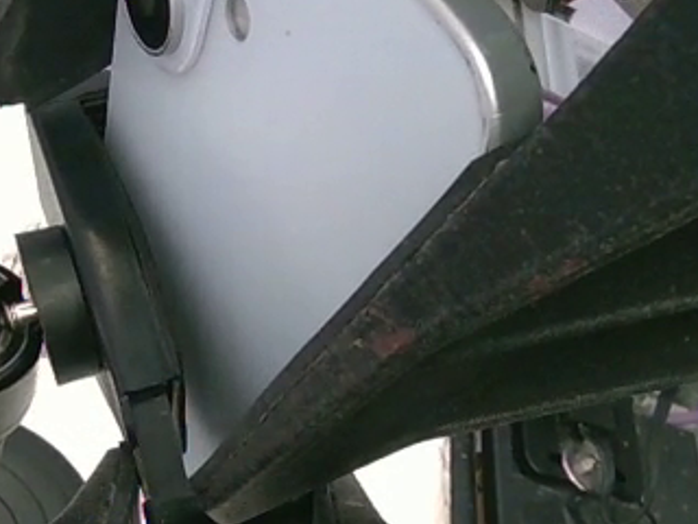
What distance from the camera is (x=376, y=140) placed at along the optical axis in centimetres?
9.4

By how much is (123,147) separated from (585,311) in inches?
3.29

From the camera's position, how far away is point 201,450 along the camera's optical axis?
12.8cm

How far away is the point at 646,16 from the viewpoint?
6.9 centimetres

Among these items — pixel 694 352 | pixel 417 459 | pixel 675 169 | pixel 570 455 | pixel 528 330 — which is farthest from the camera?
pixel 570 455

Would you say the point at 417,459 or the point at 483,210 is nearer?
the point at 483,210

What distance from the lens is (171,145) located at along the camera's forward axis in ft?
0.42

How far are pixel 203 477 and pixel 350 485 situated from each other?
0.03 m

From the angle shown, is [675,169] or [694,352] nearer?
[675,169]

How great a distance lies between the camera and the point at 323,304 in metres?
0.10

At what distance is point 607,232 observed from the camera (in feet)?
0.23

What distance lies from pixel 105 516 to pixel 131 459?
2.6 centimetres

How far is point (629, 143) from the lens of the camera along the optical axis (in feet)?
0.23

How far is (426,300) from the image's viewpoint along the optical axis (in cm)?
8.1

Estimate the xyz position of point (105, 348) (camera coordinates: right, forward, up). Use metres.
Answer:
(-0.038, 0.129, -0.013)

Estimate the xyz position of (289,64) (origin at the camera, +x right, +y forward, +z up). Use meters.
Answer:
(-0.007, 0.102, 0.023)

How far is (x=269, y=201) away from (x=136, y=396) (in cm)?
3.7

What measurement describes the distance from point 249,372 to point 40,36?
2.43 inches

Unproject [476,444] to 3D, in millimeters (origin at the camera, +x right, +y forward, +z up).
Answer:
(60, 407, -87)

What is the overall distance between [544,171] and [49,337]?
0.09 meters

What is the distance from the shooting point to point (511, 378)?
0.11 meters

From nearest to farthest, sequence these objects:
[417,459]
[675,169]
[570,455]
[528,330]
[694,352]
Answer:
[675,169]
[528,330]
[694,352]
[417,459]
[570,455]
